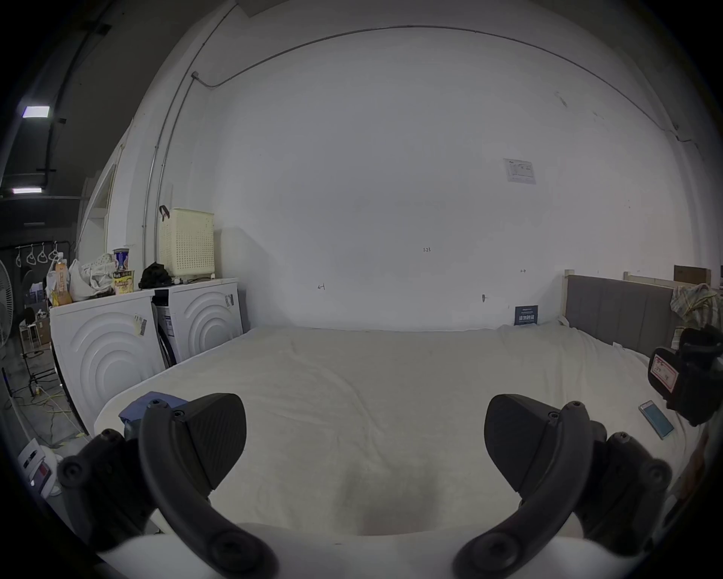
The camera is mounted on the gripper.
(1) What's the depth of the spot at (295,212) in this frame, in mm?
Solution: 1316 mm
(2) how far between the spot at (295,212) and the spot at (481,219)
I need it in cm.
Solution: 115.7 cm
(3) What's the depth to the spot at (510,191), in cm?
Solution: 101.9 cm
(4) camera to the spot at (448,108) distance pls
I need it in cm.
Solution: 101.4 cm
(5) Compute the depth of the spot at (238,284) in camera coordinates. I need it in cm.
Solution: 147.9 cm
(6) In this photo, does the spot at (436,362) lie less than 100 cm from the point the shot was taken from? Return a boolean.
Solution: true
